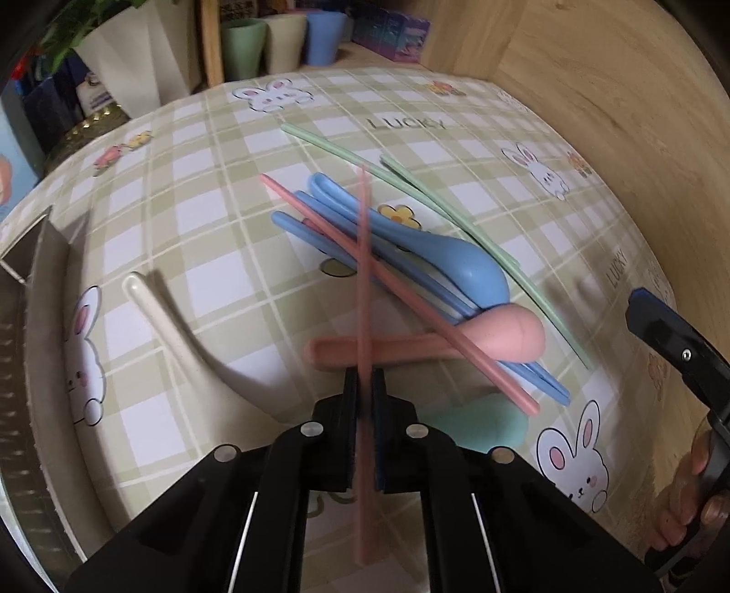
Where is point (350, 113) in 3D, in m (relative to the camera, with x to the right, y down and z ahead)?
(-0.013, -0.188, 0.233)

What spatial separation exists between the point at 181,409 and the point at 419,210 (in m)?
0.189

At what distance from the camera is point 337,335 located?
13.9 centimetres

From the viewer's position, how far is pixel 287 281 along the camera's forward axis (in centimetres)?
14.7

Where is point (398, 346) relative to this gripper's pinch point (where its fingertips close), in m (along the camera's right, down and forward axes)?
(0.017, -0.014, 0.003)

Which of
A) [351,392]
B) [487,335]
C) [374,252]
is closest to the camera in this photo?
[351,392]

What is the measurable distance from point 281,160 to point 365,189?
7.0 centimetres

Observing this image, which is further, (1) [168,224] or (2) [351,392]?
(1) [168,224]

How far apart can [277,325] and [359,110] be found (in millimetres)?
235

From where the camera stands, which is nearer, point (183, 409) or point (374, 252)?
point (183, 409)

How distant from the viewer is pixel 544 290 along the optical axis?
177mm

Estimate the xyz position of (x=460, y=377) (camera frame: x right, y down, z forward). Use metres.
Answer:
(0.052, 0.040, 0.140)

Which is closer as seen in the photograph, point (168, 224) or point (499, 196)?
point (168, 224)

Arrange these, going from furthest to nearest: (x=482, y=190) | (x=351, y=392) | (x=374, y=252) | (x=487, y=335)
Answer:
(x=482, y=190), (x=374, y=252), (x=487, y=335), (x=351, y=392)

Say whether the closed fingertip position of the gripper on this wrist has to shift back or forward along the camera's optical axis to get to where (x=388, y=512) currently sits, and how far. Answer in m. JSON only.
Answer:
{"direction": "back", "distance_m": 0.025}

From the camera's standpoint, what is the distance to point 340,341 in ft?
0.425

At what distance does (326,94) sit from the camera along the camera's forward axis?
9.81 inches

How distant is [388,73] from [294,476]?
0.463 m

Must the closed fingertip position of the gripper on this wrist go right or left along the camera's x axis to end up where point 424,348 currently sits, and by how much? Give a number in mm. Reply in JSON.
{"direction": "right", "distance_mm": 30}

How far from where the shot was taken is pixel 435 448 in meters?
0.071

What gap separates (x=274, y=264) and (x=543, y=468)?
201 mm

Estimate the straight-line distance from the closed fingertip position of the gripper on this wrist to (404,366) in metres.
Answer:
0.023

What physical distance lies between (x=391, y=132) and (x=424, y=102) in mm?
111

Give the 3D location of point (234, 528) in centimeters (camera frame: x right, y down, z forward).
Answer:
(-3.2, 5.6, 4.7)

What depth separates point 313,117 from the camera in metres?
0.221

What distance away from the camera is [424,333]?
0.147 metres

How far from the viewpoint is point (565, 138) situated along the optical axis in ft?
1.173
